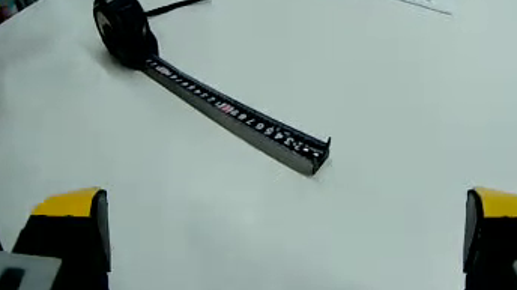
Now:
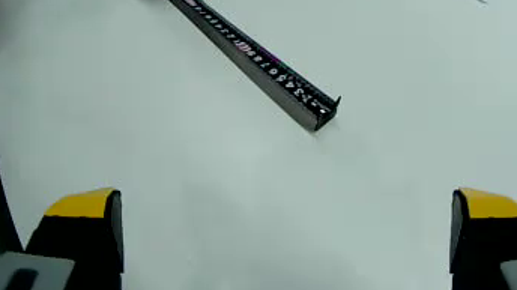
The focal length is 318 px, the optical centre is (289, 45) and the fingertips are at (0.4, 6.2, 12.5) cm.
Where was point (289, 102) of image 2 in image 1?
[282, 153]
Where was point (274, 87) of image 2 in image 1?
[263, 141]
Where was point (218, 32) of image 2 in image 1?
[198, 97]
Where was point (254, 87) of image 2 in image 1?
[244, 144]
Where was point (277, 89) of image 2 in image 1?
[267, 142]
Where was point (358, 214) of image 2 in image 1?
[368, 242]
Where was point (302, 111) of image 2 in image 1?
[297, 159]
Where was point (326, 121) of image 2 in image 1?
[321, 163]
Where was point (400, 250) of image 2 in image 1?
[413, 265]
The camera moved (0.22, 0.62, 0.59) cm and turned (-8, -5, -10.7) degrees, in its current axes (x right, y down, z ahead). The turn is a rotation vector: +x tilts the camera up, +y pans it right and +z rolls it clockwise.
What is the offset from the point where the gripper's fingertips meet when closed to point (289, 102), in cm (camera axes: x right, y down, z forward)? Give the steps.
Match in image 1: (282, 153)
Lens distortion: small
Corrected for the turn = (282, 153) rotated by (8, 5, 10.7) degrees = (294, 105)
Disparity in x = 294 - 289 = 5 px, too small to triangulate
Depth by eye ≈ 24.9 cm
Right of the camera = (x - centre x) × depth / focal length = (289 - 289) × 24.9 / 318 = 0.0 cm
Down from the camera = (y - centre y) × depth / focal length = (102 - 45) × 24.9 / 318 = 4.5 cm
From the fingertips = (right, down, depth) - fingertips = (0.0, 4.5, 24.9) - (0.4, 6.2, 12.5) = (-0.4, -1.7, 12.4) cm
Is that point where the fingertips would close? no
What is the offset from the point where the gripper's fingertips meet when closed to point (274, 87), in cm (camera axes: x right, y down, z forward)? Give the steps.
Match in image 1: (263, 141)
Lens distortion: small
Corrected for the turn = (263, 141) rotated by (8, 5, 10.7) degrees = (278, 90)
Disparity in x = 278 - 274 = 4 px, too small to triangulate
Depth by eye ≈ 25.9 cm
Right of the camera = (x - centre x) × depth / focal length = (274 - 289) × 25.9 / 318 = -1.2 cm
Down from the camera = (y - centre y) × depth / focal length = (87 - 45) × 25.9 / 318 = 3.4 cm
From the fingertips = (right, down, depth) - fingertips = (-1.2, 3.4, 25.9) - (0.4, 6.2, 12.5) = (-1.6, -2.8, 13.4) cm
Is that point where the fingertips would close? no
